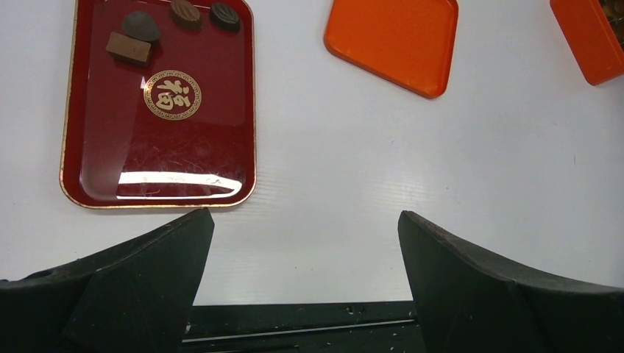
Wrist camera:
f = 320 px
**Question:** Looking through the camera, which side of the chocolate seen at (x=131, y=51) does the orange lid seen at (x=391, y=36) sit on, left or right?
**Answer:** right

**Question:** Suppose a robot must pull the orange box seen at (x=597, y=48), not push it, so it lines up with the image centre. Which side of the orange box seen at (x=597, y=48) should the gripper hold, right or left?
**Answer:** left

